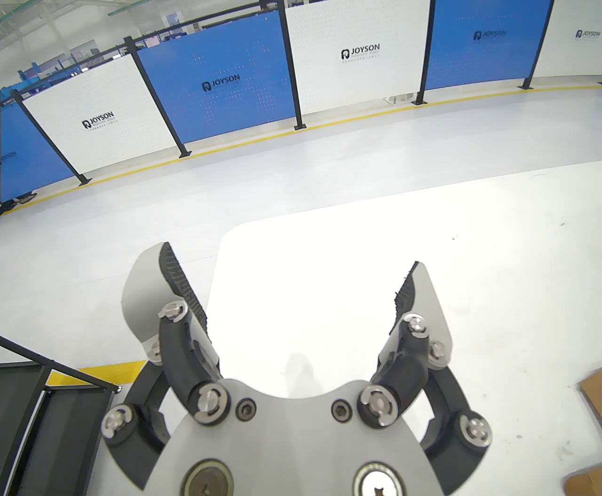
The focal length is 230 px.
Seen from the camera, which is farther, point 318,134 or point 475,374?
point 318,134

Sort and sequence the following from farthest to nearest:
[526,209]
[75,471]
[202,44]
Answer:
[202,44], [75,471], [526,209]

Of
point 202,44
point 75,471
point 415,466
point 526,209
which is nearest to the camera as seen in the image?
point 415,466

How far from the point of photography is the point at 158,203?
6.269ft

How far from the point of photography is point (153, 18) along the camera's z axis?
2.144 meters

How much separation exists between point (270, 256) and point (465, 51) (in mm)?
3206

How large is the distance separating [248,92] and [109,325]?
2329mm

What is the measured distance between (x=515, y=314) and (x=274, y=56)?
2.649 meters

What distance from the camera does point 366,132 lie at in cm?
214.3

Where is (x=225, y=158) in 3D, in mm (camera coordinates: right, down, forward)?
(-690, -973, 2290)

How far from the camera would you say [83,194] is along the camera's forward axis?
7.773ft

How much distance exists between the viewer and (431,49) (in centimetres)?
204.6

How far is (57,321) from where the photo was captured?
1.216 m

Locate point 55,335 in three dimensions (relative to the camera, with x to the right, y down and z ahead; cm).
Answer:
(-131.7, 45.5, 115.3)

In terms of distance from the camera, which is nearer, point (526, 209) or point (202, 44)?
point (526, 209)

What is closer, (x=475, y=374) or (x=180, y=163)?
(x=475, y=374)

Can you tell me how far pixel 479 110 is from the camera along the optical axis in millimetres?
2095

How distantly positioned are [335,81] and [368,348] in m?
2.693

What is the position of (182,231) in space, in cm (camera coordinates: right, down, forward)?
(-78.3, -15.2, 158.2)

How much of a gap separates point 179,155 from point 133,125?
51.9cm

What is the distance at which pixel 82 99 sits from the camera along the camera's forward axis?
202.5 cm

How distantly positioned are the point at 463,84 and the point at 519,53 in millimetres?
687

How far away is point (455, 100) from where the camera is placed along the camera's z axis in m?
2.343
